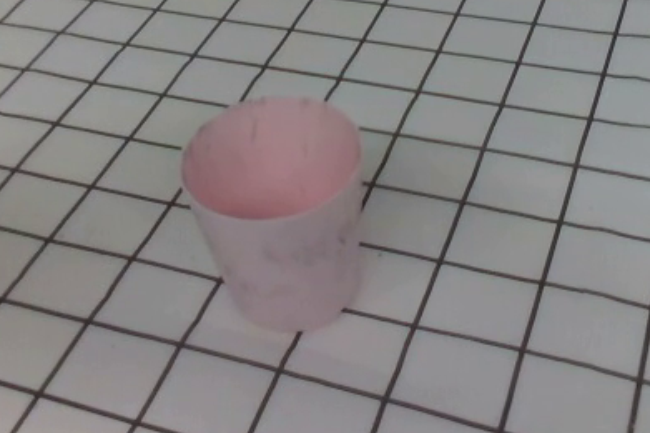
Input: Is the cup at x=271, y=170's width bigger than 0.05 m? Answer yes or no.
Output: yes
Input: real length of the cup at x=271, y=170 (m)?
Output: 0.104
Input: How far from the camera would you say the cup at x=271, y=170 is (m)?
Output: 0.434
